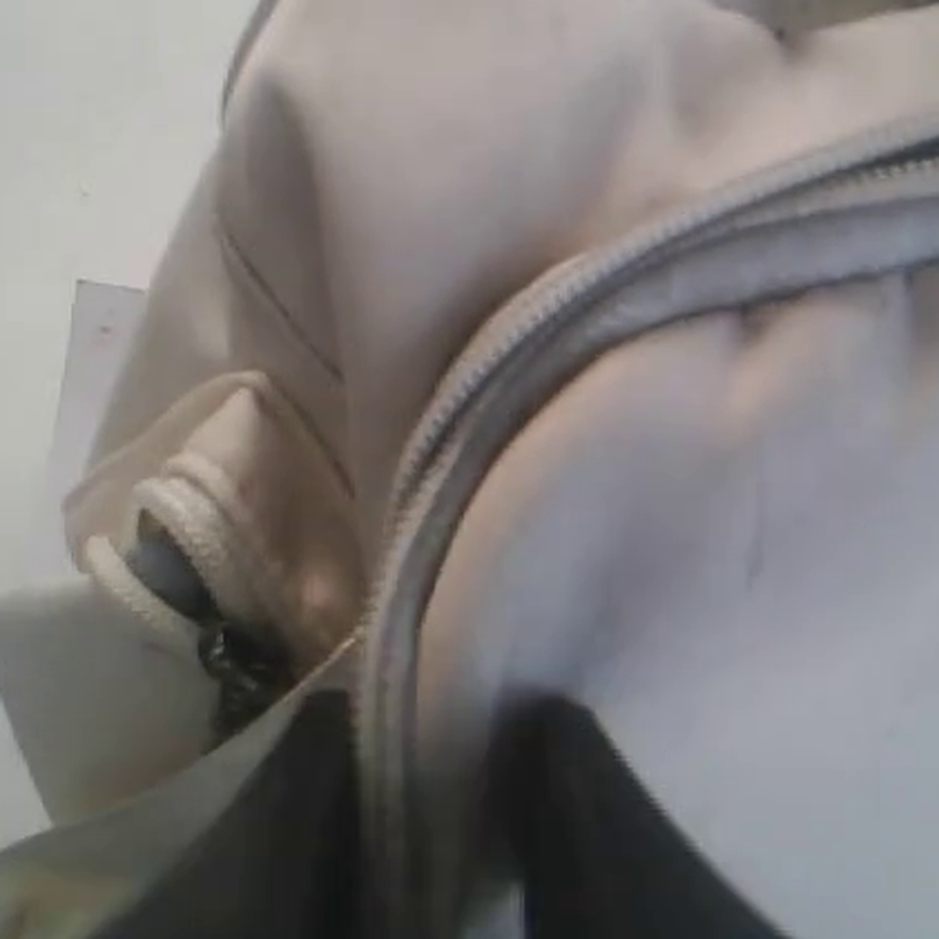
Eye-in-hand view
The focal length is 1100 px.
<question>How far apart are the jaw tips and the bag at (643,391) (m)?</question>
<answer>about 0.047m</answer>
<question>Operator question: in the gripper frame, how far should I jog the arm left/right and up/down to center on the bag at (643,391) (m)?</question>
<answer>0.020m right, 0.041m up</answer>
